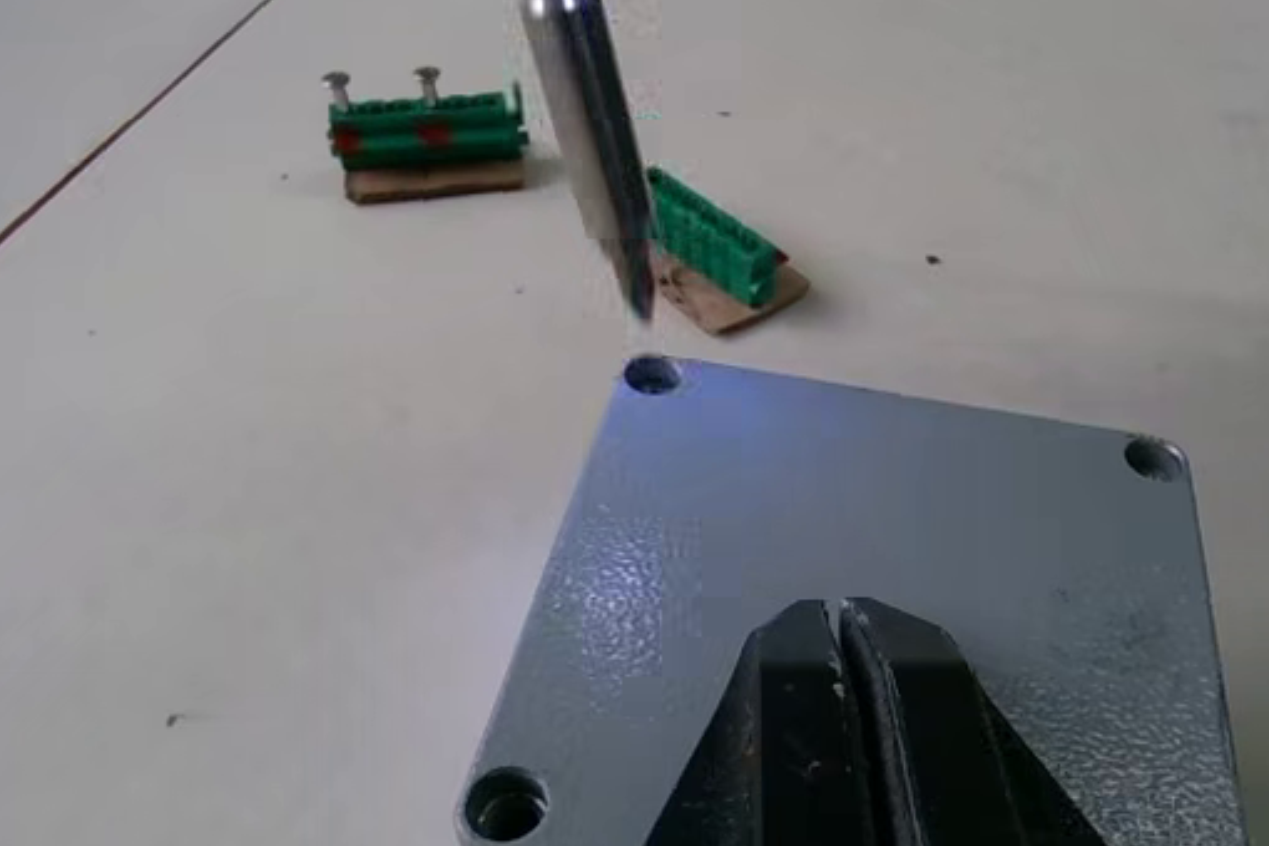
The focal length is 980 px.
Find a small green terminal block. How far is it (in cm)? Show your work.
Location: (700, 235)
Edge pixels: (688, 265), (723, 214)
Span in the image = √((723 - 688)² + (265 - 214)²) = 62 px
Physical span ≈ 1.4 cm
Depth = focal length · physical span / span in the image = 980 · 1.4 / 62 = 22.1 cm
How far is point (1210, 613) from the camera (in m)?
0.113
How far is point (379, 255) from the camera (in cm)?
23.7
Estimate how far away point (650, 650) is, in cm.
10.9
